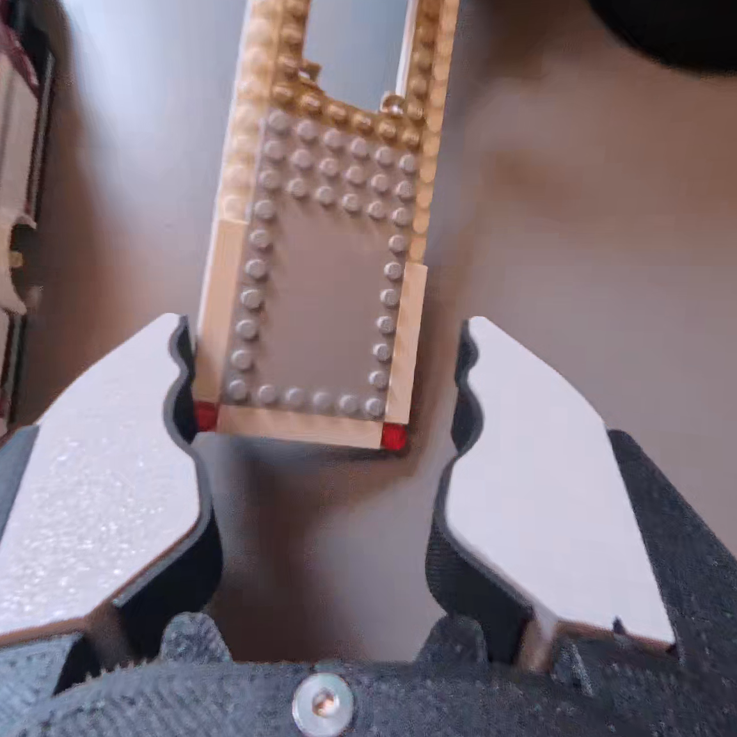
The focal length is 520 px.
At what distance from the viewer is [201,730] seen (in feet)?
0.157

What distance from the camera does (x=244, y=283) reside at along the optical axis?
13.1 cm

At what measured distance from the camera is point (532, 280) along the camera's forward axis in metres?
0.182

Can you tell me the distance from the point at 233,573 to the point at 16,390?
0.086m

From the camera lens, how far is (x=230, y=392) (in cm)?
13.0

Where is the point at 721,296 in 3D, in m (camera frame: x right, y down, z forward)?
(0.121, -0.026, 0.190)

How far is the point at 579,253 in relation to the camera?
18.6cm

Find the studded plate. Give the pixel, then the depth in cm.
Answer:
(324,205), 13.9 cm

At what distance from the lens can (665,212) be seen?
195 mm

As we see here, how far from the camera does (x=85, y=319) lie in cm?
15.6

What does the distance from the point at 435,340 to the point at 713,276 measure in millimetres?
103

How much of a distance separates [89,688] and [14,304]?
13.1 centimetres

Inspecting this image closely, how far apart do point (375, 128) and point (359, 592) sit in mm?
133

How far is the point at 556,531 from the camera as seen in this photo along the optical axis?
0.075m

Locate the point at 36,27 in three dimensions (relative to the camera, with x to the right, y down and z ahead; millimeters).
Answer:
(-115, -118, 164)
